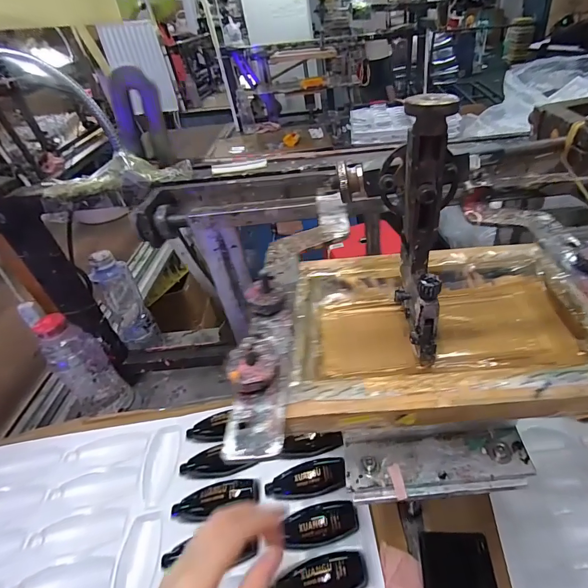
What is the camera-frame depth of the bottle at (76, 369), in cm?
54.1
